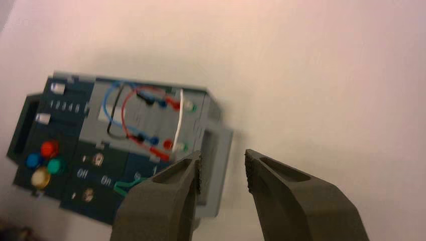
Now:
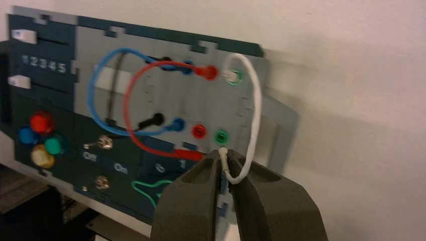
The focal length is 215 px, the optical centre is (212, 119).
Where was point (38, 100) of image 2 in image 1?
[52, 131]
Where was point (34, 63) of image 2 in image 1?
[57, 106]
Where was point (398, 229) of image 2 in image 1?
hidden
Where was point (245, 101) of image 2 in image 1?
[198, 121]
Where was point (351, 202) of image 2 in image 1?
hidden
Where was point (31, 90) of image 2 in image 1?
[48, 126]
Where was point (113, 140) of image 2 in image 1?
[104, 156]
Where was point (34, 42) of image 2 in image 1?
[62, 93]
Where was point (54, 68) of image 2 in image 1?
[71, 109]
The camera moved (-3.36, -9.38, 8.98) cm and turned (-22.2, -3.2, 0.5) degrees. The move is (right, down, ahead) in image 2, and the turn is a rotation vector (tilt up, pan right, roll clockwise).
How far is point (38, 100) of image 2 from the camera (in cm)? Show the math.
Same point in image 1: (52, 131)
Lens distortion: small
Without the rotation = (52, 131) rotated by (22.2, 3.2, -0.5) degrees = (62, 48)
Disparity in y = 48 - 100 = -52 px
Pixels from centre = 48 - 119 = -71 px
Depth = (focal length * move down - pixels from centre * move ahead) / disparity = (215 * (-9.38) - (-71) * 8.98) / (-52) = (-2016.7 - (-637.58)) / (-52) = -1379.12 / (-52) = 26.5 cm
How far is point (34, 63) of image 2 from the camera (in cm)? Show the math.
Same point in image 1: (57, 106)
Lens distortion: small
Without the rotation = (57, 106) rotated by (22.2, 3.2, -0.5) degrees = (59, 20)
Disparity in y = 20 - 63 = -43 px
Pixels from centre = 20 - 119 = -99 px
Depth = (focal length * move down - pixels from centre * move ahead) / disparity = (215 * (-9.38) - (-99) * 8.98) / (-43) = (-2016.7 - (-889.02)) / (-43) = -1127.68 / (-43) = 26.2 cm
